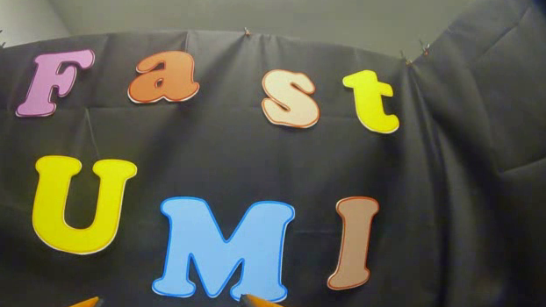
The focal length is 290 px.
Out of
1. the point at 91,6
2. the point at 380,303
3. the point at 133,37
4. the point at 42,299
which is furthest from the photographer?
the point at 91,6

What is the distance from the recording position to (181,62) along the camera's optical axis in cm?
85.8

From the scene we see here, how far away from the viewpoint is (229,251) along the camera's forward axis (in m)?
0.649

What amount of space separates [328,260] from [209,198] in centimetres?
36.5

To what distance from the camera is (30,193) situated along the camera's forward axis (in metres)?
0.570

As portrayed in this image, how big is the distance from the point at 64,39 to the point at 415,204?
4.654ft

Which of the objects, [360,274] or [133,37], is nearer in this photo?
[360,274]

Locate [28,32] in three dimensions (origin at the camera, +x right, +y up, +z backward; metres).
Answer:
(-1.480, 1.027, -1.237)

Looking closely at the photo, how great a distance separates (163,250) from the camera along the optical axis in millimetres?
615

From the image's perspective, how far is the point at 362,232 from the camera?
756 mm

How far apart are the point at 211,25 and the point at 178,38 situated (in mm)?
1280

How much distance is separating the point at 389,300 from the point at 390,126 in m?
0.611

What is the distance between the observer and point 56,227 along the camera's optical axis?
0.558 meters

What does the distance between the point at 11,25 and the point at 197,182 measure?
1.719 metres

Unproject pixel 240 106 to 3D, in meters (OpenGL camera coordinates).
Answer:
(-0.089, 0.155, -0.820)

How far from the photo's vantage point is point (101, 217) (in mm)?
604

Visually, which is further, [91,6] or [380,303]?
[91,6]

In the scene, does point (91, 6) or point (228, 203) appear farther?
point (91, 6)

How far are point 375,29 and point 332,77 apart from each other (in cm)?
153.1

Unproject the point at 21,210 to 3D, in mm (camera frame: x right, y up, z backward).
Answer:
(-667, -167, -541)

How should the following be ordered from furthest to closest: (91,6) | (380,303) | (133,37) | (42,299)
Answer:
(91,6)
(133,37)
(380,303)
(42,299)

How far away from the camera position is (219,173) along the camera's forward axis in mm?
723

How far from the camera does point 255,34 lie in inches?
38.86
